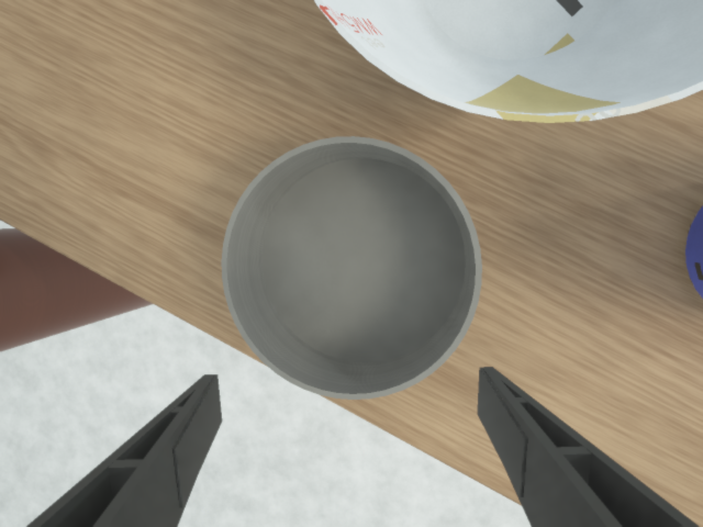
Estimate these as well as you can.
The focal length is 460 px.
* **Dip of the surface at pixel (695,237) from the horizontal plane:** 90 deg
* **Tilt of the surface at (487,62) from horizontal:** 54 deg
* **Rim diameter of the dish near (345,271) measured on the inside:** 11.3 cm
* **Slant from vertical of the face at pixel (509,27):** 90 deg
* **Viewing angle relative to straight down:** 12 deg
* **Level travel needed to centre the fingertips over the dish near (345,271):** 3.5 cm
